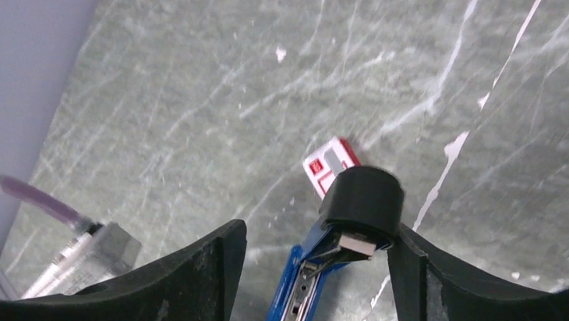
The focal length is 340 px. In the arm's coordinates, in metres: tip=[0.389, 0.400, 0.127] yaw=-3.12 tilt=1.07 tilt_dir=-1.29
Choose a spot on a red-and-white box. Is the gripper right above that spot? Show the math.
Red-and-white box: at (333, 158)
Going straight down, the gripper lands at: (388, 231)
Error right in the picture ≈ -0.037 m
Error up in the picture ≈ 0.055 m
Picture right, in the arm's axes = (cos(yaw), sin(yaw)) = (cos(-3.12), sin(-3.12)) = (-1.000, -0.022)
Picture up, in the arm's axes = (-sin(yaw), cos(yaw)) = (0.022, -1.000)
Move = error right × picture right + error up × picture up = -0.037 × (-1.000, -0.022) + 0.055 × (0.022, -1.000) = (0.038, -0.054) m
Goal = tip + move = (0.389, 0.400) + (0.038, -0.054) = (0.427, 0.346) m
Distance to move = √(0.038² + (-0.054)²) = 0.066 m
Lined up (within 0.02 m)? 0.066 ≥ 0.02, so no
